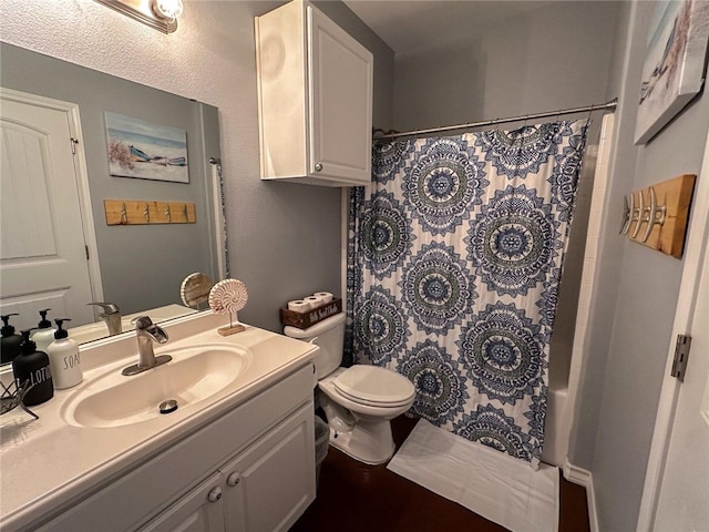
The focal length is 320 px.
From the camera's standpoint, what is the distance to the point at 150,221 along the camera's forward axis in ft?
3.77

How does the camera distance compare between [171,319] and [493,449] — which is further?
[493,449]

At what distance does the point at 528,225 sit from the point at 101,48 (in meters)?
1.82

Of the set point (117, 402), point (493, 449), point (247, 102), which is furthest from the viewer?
point (493, 449)

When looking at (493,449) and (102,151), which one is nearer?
(102,151)

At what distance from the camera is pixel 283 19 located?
1.31m

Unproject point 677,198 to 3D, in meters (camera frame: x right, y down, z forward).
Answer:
(0.68, -0.14, 0.68)

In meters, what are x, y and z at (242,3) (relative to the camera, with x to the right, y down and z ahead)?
(-0.47, -1.08, 1.33)

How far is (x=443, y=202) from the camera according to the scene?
1795 mm

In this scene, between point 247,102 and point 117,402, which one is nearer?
point 117,402

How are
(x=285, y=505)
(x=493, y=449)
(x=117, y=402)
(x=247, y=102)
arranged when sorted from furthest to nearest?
(x=493, y=449) > (x=247, y=102) > (x=285, y=505) > (x=117, y=402)

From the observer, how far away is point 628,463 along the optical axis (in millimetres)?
959

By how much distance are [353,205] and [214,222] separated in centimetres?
95

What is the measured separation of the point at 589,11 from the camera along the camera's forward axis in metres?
1.75

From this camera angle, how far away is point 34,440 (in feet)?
2.29

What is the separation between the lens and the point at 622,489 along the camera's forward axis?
1.01 meters

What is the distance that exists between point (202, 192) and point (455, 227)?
1273mm

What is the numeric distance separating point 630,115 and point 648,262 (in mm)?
730

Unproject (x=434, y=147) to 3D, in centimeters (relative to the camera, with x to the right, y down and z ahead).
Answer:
(44, -65, 178)

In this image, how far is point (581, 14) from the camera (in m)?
1.77

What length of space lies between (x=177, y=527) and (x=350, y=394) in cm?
92

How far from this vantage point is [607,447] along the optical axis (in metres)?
1.25

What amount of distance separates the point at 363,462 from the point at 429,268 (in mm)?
1125
